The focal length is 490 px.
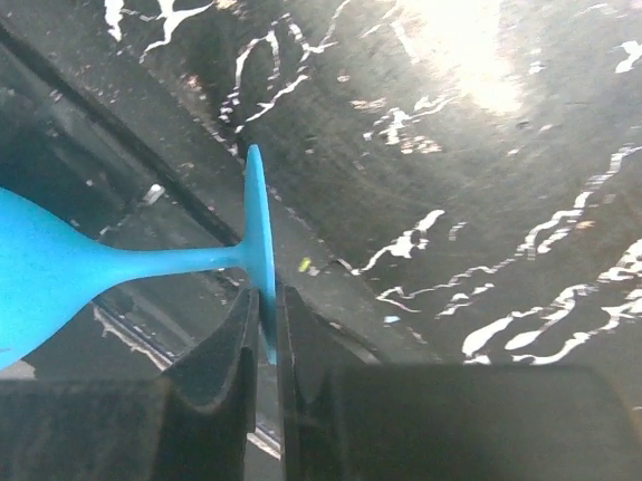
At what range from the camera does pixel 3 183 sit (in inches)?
7.20

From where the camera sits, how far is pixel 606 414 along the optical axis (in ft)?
0.119

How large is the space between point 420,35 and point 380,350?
5.53 inches

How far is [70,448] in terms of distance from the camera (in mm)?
31

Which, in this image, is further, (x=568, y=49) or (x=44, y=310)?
(x=568, y=49)

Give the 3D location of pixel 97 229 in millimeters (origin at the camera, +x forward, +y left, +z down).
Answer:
(195, 94, -5)

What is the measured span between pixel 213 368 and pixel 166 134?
122 millimetres

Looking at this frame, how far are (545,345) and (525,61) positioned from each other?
13.2 centimetres

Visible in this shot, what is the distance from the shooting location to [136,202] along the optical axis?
19.1 centimetres

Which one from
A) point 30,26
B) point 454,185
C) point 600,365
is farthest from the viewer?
point 600,365

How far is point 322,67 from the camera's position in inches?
6.81

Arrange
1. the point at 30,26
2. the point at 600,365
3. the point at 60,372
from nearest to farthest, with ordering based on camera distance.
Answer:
the point at 30,26 → the point at 60,372 → the point at 600,365

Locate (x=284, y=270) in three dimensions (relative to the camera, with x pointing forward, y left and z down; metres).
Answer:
(0.213, 0.017, 0.013)

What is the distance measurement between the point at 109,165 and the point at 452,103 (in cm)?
13.3

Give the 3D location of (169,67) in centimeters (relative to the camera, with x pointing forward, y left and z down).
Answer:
(16.8, 5.5, -6.2)

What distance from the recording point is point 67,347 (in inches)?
8.47

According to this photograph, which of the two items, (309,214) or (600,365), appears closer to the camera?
(309,214)

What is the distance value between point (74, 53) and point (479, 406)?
0.180 meters

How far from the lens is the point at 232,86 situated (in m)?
0.173

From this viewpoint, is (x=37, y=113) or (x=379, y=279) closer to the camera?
(x=37, y=113)

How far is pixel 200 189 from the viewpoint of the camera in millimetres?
191

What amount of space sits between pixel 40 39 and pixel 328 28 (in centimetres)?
10.2

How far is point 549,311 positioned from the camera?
0.230 meters
